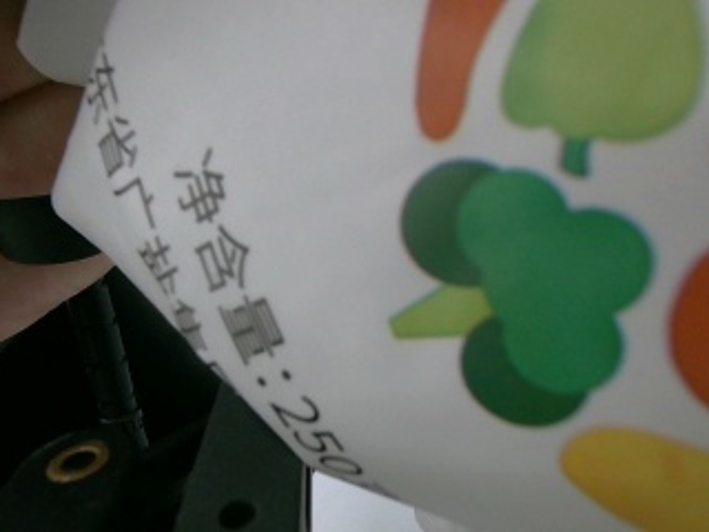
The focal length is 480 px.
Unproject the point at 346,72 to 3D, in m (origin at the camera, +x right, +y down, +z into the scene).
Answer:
(-0.001, -0.021, 0.053)

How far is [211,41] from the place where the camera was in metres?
0.063

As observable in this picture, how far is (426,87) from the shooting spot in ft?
0.159

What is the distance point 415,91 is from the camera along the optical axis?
0.049m

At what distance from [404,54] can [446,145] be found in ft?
0.036

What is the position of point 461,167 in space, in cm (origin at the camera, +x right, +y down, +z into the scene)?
(1.1, -1.0, 4.8)

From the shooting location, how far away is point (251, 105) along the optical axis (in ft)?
0.201

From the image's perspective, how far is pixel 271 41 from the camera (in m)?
0.059

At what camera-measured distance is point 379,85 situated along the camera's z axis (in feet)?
0.165

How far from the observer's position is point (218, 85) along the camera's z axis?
0.209 ft

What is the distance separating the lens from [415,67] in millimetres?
49

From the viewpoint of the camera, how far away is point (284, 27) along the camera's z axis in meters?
0.058

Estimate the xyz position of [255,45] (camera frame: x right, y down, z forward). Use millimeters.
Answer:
(-12, -27, 60)
